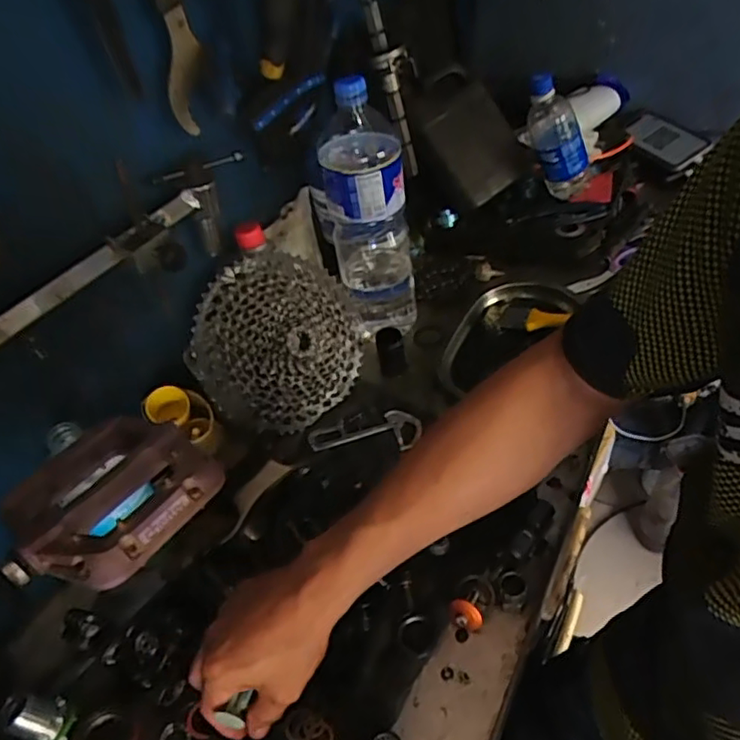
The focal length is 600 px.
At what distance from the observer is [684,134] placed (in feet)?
3.051

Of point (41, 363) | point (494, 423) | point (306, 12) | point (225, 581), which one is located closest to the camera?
point (494, 423)

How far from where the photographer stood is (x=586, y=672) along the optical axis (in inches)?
22.02

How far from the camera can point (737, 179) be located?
25.7 centimetres

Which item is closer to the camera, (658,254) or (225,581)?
(658,254)

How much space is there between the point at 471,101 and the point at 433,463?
648mm

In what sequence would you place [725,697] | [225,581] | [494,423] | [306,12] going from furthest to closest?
[306,12]
[225,581]
[494,423]
[725,697]

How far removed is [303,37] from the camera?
0.643 meters

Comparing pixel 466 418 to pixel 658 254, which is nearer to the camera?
pixel 658 254

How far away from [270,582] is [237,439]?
0.232 m

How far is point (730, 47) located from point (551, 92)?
409 millimetres

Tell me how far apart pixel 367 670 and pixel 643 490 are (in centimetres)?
115.7

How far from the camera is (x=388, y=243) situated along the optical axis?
79.4 cm

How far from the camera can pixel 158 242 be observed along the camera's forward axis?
1.794ft

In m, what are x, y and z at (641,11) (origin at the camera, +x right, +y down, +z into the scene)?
(0.418, -0.550, 0.914)

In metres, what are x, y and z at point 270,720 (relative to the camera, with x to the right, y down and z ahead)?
(-0.074, 0.262, 0.451)

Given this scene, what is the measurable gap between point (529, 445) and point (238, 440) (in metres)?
0.351

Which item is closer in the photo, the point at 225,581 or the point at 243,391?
the point at 225,581

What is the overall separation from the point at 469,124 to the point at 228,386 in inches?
20.51

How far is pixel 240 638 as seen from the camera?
42.7 cm

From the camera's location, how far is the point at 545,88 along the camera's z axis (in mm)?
760

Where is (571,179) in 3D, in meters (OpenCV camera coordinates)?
(0.279, -0.264, 0.825)

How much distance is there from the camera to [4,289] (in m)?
0.471
